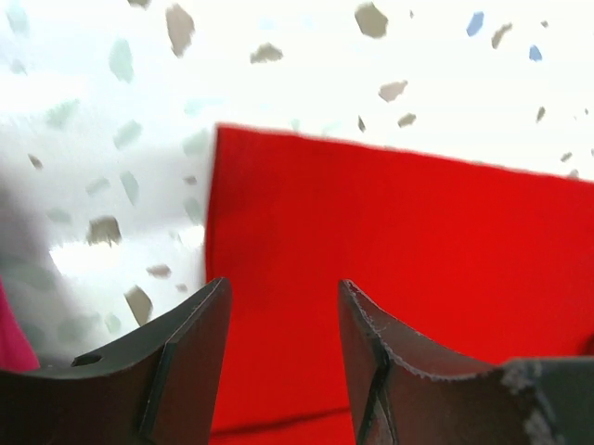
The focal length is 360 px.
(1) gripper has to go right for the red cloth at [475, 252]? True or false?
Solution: True.
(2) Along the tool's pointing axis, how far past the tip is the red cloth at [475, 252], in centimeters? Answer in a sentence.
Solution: Along the tool axis, the red cloth at [475, 252] sits beyond the tool tip by 9 cm.
